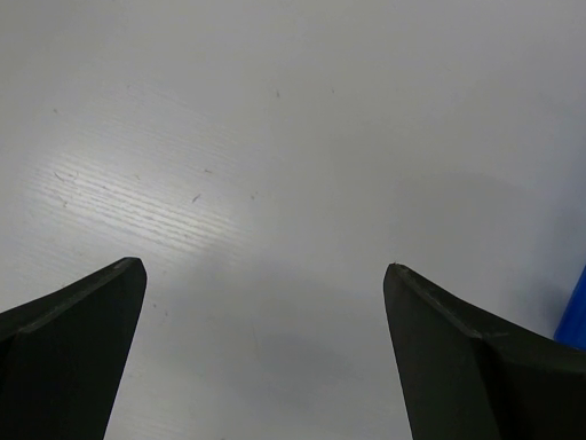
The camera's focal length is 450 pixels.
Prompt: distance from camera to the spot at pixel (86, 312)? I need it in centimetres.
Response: approximately 10.5 centimeters

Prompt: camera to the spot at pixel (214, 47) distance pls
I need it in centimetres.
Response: approximately 40.5 centimeters

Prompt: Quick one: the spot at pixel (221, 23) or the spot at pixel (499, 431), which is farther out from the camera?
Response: the spot at pixel (221, 23)

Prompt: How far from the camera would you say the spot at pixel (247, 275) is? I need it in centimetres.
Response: approximately 39.5 centimeters

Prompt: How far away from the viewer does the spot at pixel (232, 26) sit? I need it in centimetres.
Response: approximately 40.9 centimeters

